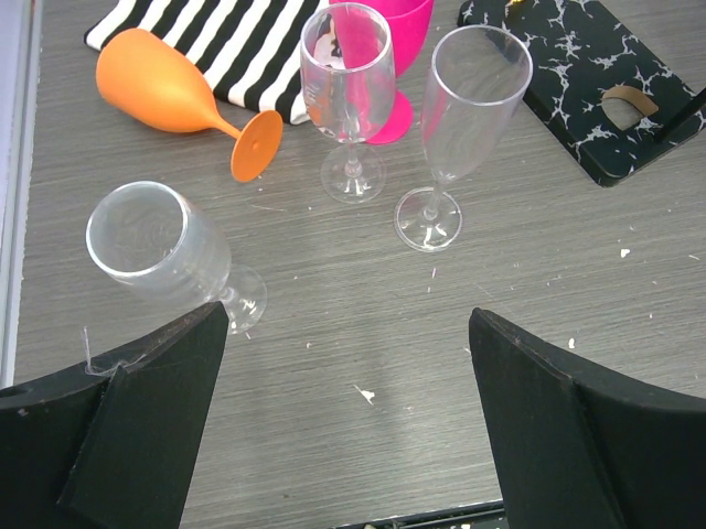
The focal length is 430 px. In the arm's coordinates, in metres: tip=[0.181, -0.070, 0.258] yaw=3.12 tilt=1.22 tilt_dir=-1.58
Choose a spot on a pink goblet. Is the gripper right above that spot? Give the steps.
Pink goblet: at (408, 17)
Where the gripper would land: (359, 377)
Error right in the picture ≈ 0.036 m
Error up in the picture ≈ 0.230 m
Picture right, in the arm's axes = (cos(yaw), sin(yaw)) = (cos(3.12), sin(3.12)) = (-1.000, 0.022)
Picture up, in the arm's axes = (-sin(yaw), cos(yaw)) = (-0.022, -1.000)
Move = error right × picture right + error up × picture up = 0.036 × (-1.000, 0.022) + 0.230 × (-0.022, -1.000) = (-0.041, -0.229) m
Goal = tip + move = (0.181, -0.070) + (-0.041, -0.229) = (0.140, -0.299) m
Length of the move = √((-0.041)² + (-0.229)²) = 0.233 m
Lined up (within 0.02 m)? 0.233 ≥ 0.02, so no
